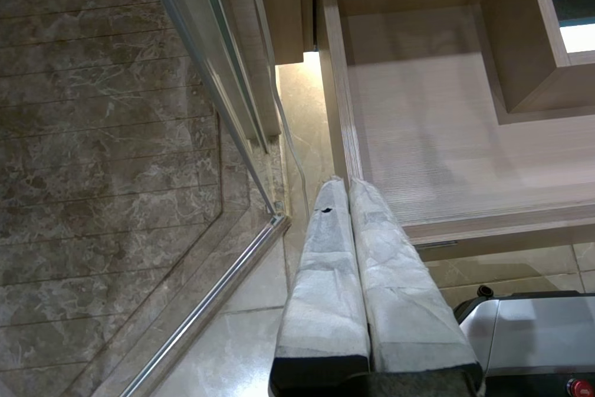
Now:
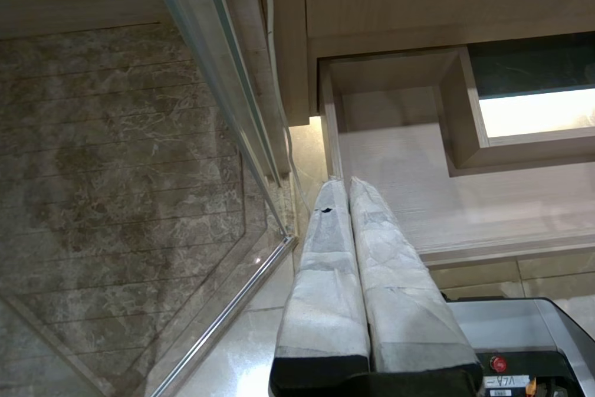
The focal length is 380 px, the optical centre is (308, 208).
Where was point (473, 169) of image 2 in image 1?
[533, 114]
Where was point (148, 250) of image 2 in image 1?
[97, 235]
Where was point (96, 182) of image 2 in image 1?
[34, 150]
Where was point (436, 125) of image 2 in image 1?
[478, 55]
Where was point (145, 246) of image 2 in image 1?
[93, 230]
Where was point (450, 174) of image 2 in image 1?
[500, 121]
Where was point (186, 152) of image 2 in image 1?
[148, 112]
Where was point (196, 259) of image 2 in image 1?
[158, 246]
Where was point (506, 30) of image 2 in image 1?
out of view
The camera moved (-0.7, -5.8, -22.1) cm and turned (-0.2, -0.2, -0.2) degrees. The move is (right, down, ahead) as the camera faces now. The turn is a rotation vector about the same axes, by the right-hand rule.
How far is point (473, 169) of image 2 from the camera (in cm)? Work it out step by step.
In image 1: (533, 114)
Lens distortion: small
Without the rotation = (533, 114) rotated by (0.2, 0.2, 0.2) degrees = (535, 113)
Disparity in x = 535 - 473 = 62 px
Pixels from centre = 535 - 308 = 227 px
Depth = (focal length × move right - pixels from centre × move ahead) / disparity = (380 × (-0.7) - 227 × (-22.1)) / 62 = (-266 - (-5016.7)) / 62 = 4750.7 / 62 = 76.6 cm
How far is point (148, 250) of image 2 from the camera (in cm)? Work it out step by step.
In image 1: (97, 235)
Lens distortion: small
Without the rotation = (97, 235) rotated by (0.2, 0.2, 0.2) degrees = (99, 233)
Disparity in x = 99 - 148 = -49 px
Pixels from centre = 99 - 308 = -209 px
Depth = (focal length × move right - pixels from centre × move ahead) / disparity = (380 × (-0.7) - (-209) × (-22.1)) / (-49) = (-266 - 4618.9) / (-49) = -4884.9 / (-49) = 99.7 cm
